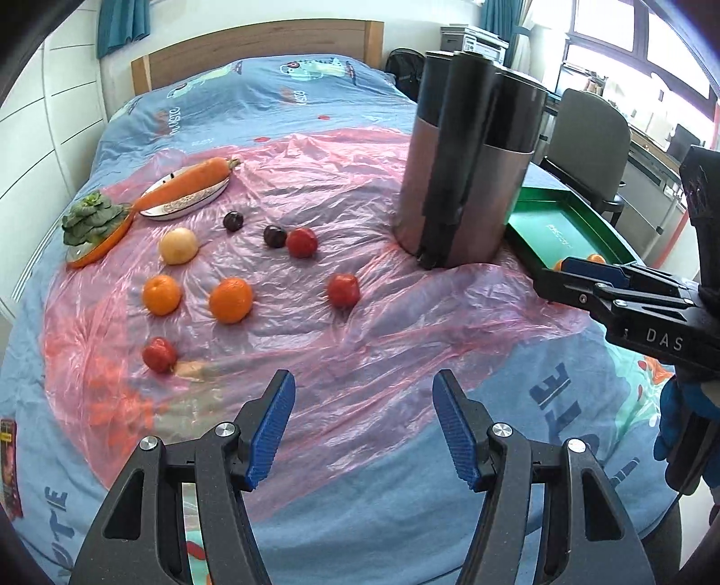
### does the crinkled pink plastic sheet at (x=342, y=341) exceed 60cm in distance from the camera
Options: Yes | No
No

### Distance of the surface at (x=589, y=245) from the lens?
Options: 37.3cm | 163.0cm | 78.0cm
37.3cm

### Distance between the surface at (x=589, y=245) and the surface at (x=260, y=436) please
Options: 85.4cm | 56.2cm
56.2cm

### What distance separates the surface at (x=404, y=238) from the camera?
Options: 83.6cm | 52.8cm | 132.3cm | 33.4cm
33.4cm

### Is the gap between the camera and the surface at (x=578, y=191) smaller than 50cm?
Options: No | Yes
No

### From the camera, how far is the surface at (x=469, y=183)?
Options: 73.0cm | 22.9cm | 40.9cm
22.9cm

